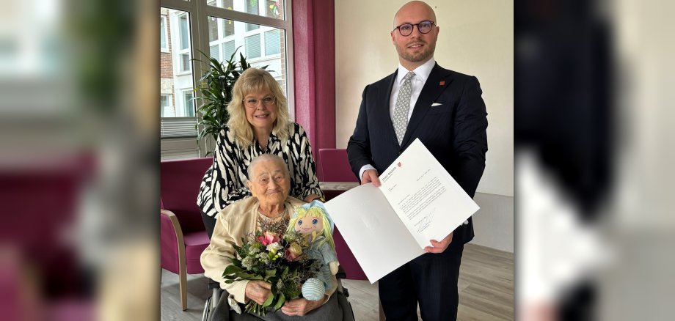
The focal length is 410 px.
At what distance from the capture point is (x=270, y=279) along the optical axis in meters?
1.75

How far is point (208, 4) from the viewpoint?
5.04m

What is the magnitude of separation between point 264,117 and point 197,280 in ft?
6.60

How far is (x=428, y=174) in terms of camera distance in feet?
4.69

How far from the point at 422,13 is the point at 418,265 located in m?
1.15

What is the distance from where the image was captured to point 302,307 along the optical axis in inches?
70.0

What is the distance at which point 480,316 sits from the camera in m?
2.86

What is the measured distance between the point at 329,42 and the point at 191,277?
367cm

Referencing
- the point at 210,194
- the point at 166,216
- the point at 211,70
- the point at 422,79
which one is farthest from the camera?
the point at 211,70

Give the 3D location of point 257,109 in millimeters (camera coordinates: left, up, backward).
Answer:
(437, 280, -2234)

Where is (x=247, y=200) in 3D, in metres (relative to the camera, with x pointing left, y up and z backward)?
(0.47, -0.21, -2.12)

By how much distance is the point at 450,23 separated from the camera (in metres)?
4.46

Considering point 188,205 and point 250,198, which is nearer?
point 250,198

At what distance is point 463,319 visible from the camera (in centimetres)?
281

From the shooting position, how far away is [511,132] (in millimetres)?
3889

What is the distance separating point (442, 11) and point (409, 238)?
3.65 m

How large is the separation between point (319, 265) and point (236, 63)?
3893mm

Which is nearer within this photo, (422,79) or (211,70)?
(422,79)

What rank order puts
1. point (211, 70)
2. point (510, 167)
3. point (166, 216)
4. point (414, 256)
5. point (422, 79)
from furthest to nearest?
point (211, 70) > point (510, 167) > point (166, 216) > point (422, 79) > point (414, 256)

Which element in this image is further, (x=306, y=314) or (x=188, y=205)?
(x=188, y=205)

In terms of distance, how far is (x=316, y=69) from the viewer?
575 centimetres

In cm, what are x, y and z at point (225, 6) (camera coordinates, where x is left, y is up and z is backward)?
(143, 198, -521)

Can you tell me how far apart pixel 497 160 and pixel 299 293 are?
3091 millimetres
